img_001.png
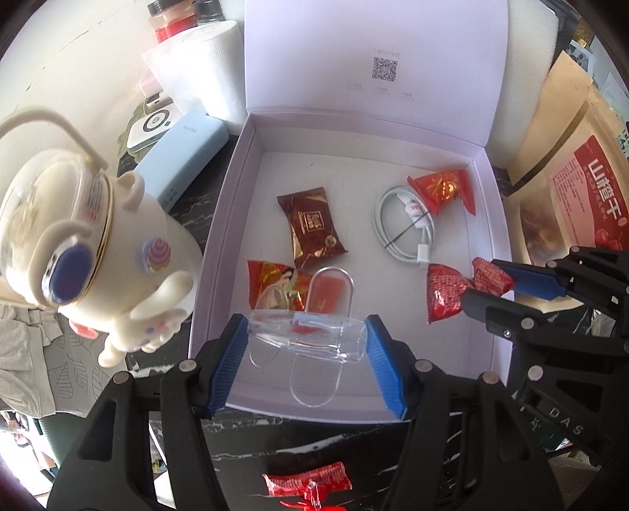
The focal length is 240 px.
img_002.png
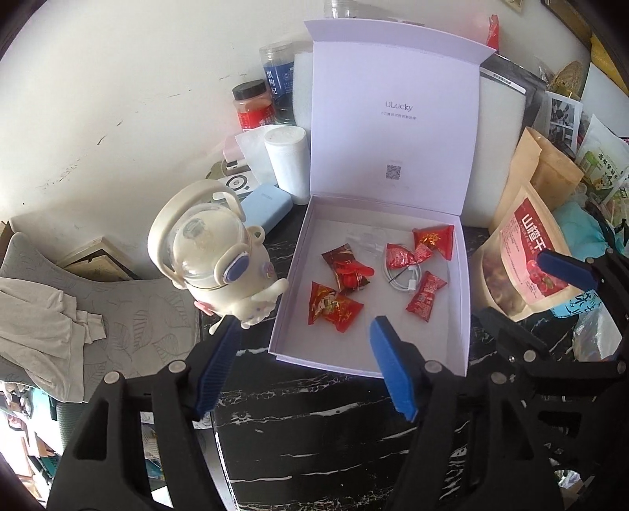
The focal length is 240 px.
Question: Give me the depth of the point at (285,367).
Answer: 27.2 cm

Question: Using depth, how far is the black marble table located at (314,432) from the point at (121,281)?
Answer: 78.8 cm

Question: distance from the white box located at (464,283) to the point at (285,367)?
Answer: 24.4 cm

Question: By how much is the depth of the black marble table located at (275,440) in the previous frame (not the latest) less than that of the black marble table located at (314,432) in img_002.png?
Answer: 7.4 cm

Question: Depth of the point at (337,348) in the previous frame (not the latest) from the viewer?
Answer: 10.2 cm

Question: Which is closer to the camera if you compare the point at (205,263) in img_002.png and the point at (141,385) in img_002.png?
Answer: the point at (141,385) in img_002.png

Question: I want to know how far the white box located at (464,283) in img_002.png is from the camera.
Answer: 25.0 cm

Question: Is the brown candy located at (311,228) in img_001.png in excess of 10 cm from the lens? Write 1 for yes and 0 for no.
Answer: 1

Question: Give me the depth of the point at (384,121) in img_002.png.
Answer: 25.4 cm

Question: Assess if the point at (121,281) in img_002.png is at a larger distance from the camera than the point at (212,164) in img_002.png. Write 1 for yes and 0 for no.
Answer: 1

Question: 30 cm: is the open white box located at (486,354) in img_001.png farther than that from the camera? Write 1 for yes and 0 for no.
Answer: 0

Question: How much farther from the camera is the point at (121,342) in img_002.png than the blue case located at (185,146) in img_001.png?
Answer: 33.5 cm

